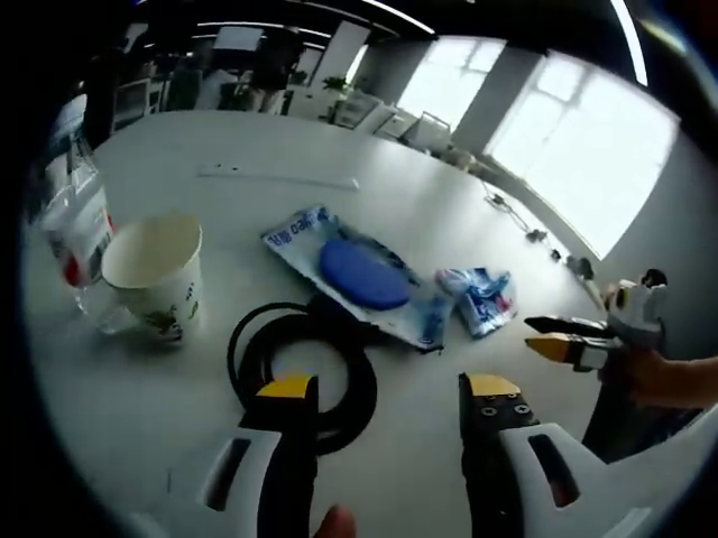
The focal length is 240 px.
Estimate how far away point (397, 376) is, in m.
0.195
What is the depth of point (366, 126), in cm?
144.2
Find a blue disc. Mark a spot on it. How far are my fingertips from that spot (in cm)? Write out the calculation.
Where the fingertips would meet: at (377, 368), depth ≈ 12.4 cm
Blue disc: at (373, 285), depth ≈ 24.5 cm
Forward = object depth - fingertip depth = 24.5 - 12.4 = 12.1 cm
Right of the fingertips ≈ -0.7 cm
Down from the fingertips ≈ -4.1 cm
Distance = sqrt(forward^2 + right^2 + down^2) = sqrt(12.1^2 + (-0.7)^2 + (-4.1)^2) = 12.8 cm
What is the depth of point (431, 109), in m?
2.909
